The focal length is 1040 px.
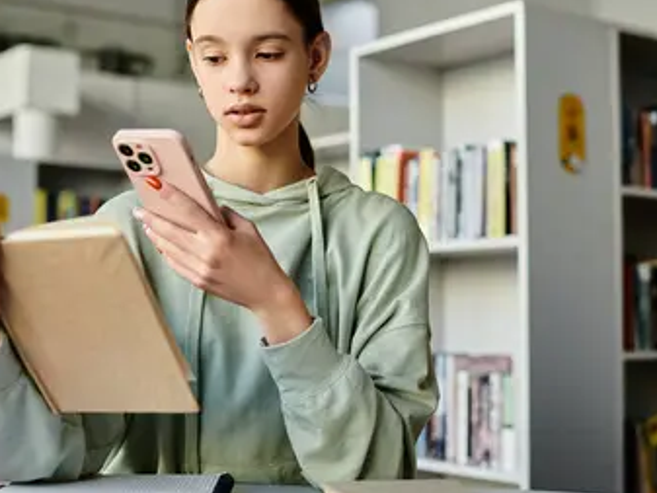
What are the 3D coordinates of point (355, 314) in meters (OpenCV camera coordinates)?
(0.03, 0.08, 1.19)

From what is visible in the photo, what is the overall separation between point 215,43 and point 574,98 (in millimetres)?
2028

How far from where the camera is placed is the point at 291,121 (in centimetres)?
119

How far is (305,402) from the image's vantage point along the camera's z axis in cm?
99

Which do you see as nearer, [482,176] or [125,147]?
[125,147]

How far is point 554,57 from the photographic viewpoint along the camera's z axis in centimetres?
290

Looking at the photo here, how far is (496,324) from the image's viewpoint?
323 cm

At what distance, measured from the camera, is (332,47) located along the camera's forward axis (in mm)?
1264

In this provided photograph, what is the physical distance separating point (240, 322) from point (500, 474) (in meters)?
1.85

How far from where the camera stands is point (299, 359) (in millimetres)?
959

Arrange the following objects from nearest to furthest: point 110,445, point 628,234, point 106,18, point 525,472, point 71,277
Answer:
1. point 71,277
2. point 110,445
3. point 525,472
4. point 628,234
5. point 106,18

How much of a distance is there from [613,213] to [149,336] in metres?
2.40

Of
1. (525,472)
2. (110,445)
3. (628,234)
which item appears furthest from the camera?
(628,234)

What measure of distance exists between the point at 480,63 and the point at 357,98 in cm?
43

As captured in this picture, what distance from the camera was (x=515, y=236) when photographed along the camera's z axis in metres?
2.86

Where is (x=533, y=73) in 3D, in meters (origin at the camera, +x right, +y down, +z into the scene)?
(0.55, -0.47, 2.84)

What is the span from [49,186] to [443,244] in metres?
4.90

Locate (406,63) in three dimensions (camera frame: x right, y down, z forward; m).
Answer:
(0.25, -0.60, 3.41)

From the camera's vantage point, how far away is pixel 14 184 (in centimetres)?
613

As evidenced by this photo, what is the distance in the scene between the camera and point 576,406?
9.52 feet

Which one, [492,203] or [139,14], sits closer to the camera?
[492,203]

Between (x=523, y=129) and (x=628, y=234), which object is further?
(x=628, y=234)

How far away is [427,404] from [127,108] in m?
6.79
